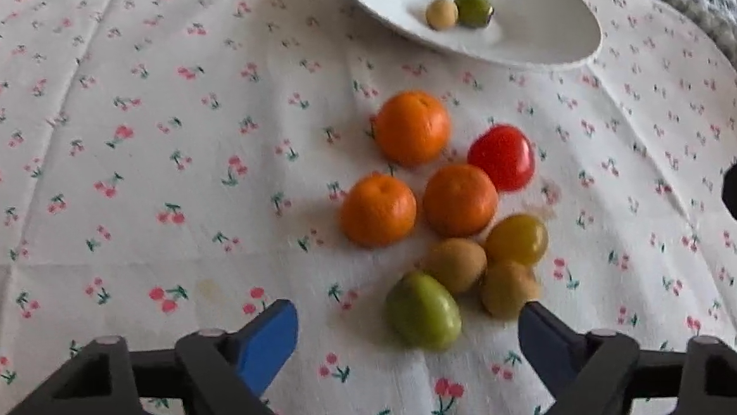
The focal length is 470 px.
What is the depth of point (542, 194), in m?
0.28
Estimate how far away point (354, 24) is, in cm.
33.9
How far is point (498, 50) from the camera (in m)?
0.35
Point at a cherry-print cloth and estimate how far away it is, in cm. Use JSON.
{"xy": [136, 153], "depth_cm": 23.1}
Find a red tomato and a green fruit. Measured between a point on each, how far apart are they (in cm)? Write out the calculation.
Red tomato: pixel (502, 151), depth ≈ 25.5 cm
Green fruit: pixel (421, 310), depth ≈ 18.8 cm
Difference across the image ≈ 8.5 cm
Depth difference = 25.5 − 18.8 = 6.7 cm
Total distance = √(difference across the image² + depth difference²) = √(8.5² + 6.7²) = 10.8 cm
